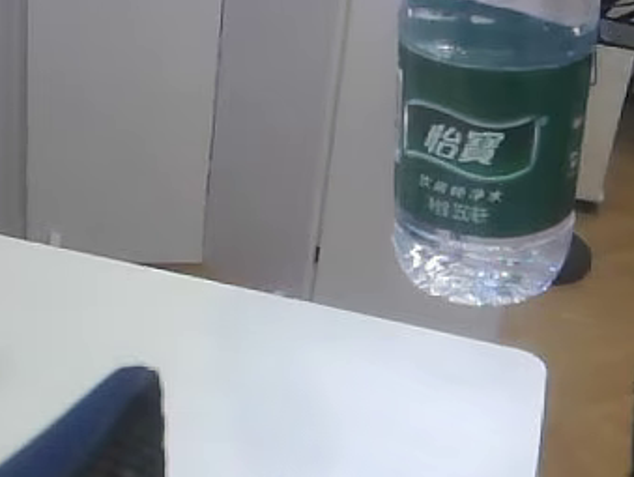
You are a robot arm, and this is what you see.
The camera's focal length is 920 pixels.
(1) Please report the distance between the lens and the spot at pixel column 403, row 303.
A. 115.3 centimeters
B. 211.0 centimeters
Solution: B.
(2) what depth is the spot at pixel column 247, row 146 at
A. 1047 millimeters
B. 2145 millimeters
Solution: B.
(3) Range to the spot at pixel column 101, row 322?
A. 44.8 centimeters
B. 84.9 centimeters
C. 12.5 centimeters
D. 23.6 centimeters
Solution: B.
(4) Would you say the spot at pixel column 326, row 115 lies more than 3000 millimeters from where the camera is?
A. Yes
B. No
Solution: B.
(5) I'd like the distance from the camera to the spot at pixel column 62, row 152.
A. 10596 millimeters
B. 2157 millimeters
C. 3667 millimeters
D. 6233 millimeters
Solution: B.
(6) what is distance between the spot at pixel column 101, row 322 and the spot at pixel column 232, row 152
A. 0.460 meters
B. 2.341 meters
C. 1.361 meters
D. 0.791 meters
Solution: C.
